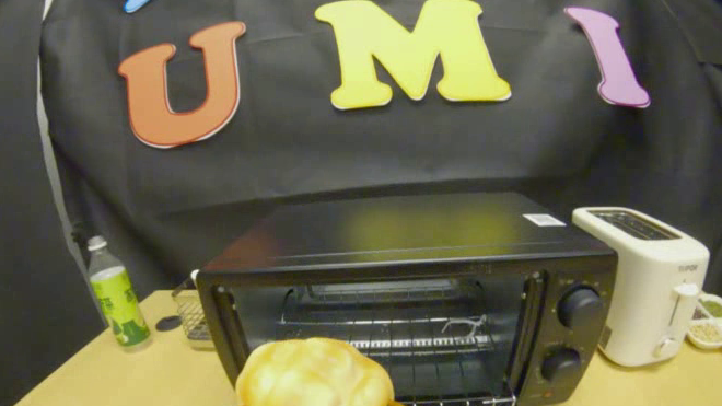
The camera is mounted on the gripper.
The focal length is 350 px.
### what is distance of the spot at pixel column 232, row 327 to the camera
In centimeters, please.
26.2 centimeters

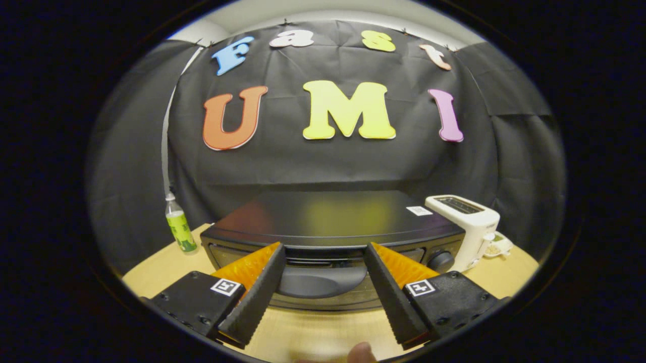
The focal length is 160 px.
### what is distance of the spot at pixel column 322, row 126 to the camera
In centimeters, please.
55.0 centimeters

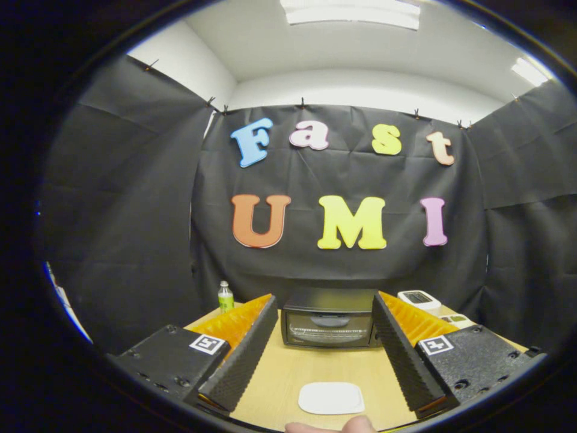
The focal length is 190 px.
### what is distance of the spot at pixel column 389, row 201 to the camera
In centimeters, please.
93.3 centimeters

